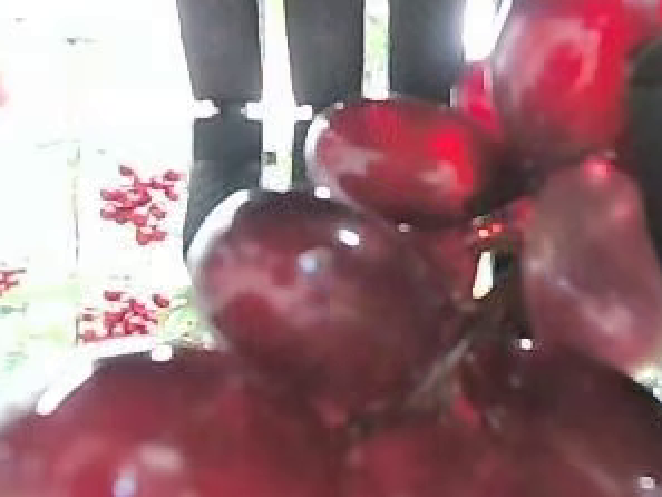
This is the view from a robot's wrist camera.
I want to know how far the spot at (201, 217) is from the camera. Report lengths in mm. approx. 138 millimeters
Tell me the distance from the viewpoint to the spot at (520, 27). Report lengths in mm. approx. 82 millimeters
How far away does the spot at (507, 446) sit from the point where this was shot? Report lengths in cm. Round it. approx. 8 centimeters
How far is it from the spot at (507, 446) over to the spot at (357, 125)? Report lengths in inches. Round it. approx. 2 inches
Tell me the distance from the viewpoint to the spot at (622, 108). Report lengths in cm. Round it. approx. 7 centimeters
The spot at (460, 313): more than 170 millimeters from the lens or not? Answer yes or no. no
